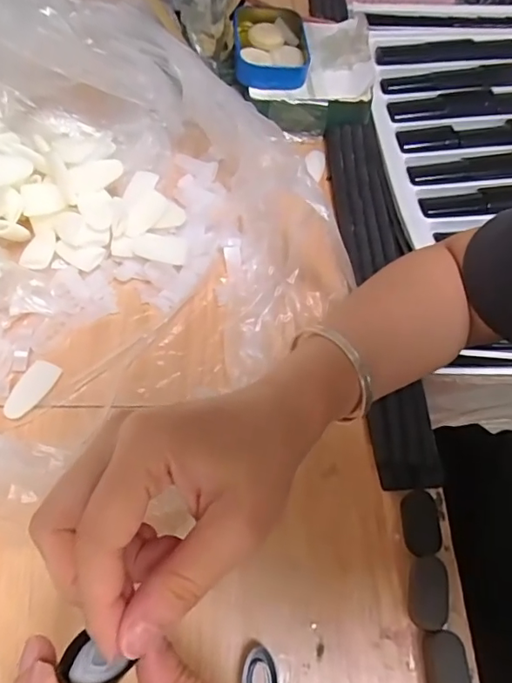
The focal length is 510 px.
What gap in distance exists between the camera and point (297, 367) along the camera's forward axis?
0.821 ft

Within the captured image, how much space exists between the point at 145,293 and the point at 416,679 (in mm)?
305

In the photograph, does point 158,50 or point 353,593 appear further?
point 158,50

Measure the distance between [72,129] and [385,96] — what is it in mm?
347

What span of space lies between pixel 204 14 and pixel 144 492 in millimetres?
430

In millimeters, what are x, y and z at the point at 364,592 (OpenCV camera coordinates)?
(65, 151, 320)

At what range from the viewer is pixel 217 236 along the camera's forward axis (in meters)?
0.422

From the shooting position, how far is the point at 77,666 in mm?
180

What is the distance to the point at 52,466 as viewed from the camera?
293 millimetres

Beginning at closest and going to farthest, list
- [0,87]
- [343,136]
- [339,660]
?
[339,660] < [0,87] < [343,136]

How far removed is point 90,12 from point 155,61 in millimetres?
66

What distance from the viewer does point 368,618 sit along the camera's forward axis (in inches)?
12.41

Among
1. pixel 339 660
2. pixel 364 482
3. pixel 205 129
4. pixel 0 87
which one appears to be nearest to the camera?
pixel 339 660

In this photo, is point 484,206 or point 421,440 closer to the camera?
point 421,440

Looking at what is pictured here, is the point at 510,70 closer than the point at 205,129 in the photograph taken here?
No

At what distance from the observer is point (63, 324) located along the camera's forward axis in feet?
1.253

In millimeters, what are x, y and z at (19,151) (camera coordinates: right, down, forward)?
(-189, -153, 388)

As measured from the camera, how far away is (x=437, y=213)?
0.485 m

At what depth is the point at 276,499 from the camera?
20.0cm

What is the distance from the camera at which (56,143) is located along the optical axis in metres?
0.409

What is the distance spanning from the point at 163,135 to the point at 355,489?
32.3 cm

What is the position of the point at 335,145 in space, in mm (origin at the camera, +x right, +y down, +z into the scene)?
(77, -192, 479)
